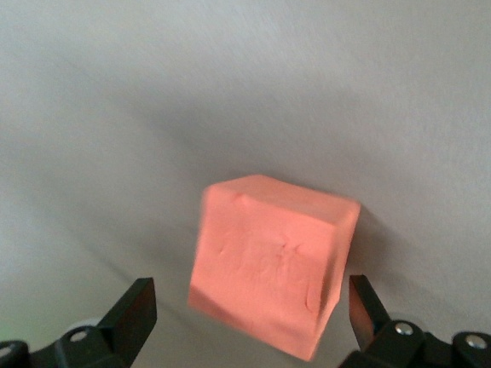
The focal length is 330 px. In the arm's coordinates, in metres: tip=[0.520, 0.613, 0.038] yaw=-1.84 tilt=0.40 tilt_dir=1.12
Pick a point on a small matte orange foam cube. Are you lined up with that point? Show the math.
Small matte orange foam cube: at (275, 238)
Spot straight below the gripper: (253, 284)
Offset right in the image ≈ 0.020 m
Offset up in the image ≈ 0.030 m
Image right, in the arm's axes = (cos(yaw), sin(yaw)) = (cos(-1.84), sin(-1.84)) = (-0.266, -0.964)
Image up, in the arm's axes = (-sin(yaw), cos(yaw)) = (0.964, -0.266)
Move = offset right × image right + offset up × image up = 0.020 × (-0.266, -0.964) + 0.030 × (0.964, -0.266) = (0.024, -0.027) m
Goal = tip + move = (0.520, 0.613) + (0.024, -0.027) = (0.544, 0.586) m
Length of the move = √(0.024² + (-0.027)²) = 0.036 m
Lined up (within 0.02 m)? 0.036 ≥ 0.02, so no
